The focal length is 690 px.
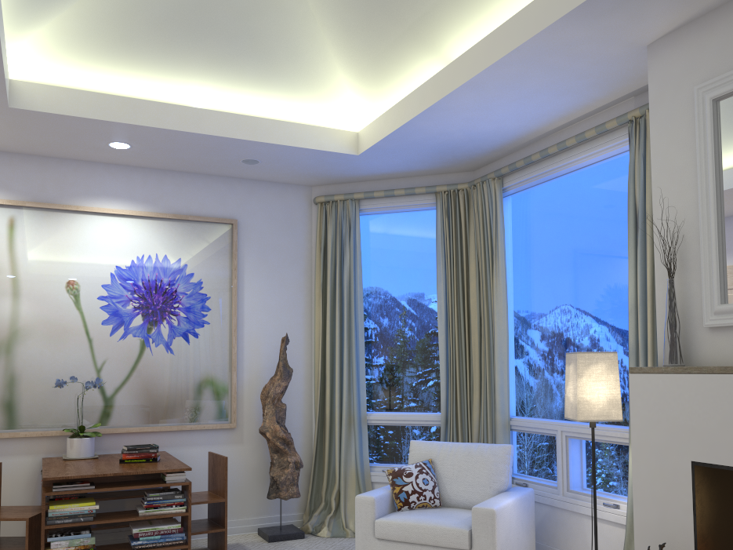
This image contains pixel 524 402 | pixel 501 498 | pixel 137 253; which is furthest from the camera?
pixel 137 253

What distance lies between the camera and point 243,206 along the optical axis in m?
5.01

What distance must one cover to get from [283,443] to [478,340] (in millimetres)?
1488

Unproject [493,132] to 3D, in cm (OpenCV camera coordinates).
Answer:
(74, -83, 409)

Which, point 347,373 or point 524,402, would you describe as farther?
point 347,373

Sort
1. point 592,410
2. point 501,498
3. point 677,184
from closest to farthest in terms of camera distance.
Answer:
point 677,184
point 592,410
point 501,498

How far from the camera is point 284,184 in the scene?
17.0ft

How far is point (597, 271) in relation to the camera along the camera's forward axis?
3844 millimetres

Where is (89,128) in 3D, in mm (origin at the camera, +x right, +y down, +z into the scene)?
(-1562, -824, 3994)

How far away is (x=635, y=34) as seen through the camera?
115 inches

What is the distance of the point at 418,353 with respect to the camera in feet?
16.1

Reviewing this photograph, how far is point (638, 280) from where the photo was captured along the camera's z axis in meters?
3.35

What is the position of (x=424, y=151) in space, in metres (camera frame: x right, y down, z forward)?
(0.37, -0.78, 4.45)

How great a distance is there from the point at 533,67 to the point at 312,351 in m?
2.66

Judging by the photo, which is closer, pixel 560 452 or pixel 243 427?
pixel 560 452

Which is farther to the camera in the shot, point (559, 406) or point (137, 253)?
point (137, 253)

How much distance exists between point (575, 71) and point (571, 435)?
1938 millimetres

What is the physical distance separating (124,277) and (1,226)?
0.78 metres

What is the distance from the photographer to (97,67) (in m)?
3.90

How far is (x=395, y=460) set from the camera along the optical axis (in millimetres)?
4813

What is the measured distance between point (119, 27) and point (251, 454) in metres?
2.80

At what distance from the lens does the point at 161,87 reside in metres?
4.09

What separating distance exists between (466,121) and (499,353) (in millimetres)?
1463
